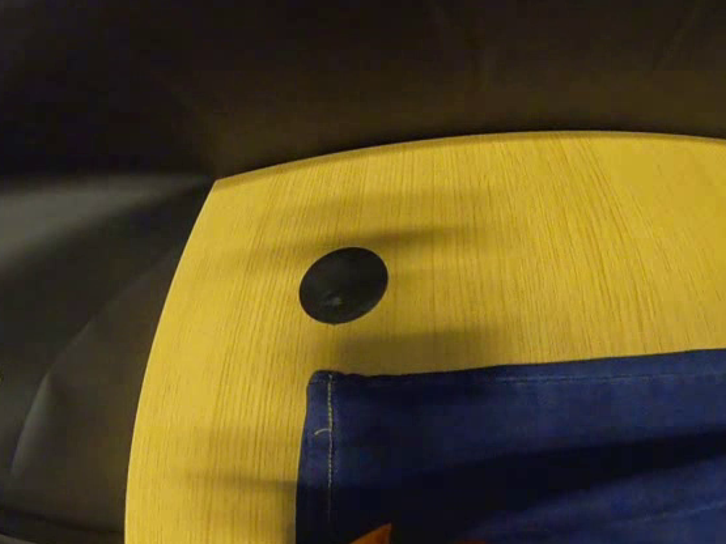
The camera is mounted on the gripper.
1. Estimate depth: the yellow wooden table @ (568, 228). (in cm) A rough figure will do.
approx. 22 centimetres
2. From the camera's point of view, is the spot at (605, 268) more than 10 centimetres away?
yes
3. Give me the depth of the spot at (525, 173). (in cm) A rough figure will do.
approx. 25 centimetres
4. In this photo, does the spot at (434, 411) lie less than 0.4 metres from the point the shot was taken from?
yes
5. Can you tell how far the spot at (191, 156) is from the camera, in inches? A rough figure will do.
approx. 11 inches
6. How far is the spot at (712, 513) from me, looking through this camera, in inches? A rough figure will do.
approx. 4 inches
